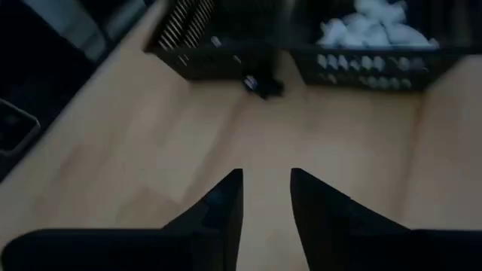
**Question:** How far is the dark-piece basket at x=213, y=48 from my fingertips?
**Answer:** 11.7 cm

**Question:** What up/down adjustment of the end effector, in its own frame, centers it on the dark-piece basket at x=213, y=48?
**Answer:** up by 5.3 cm

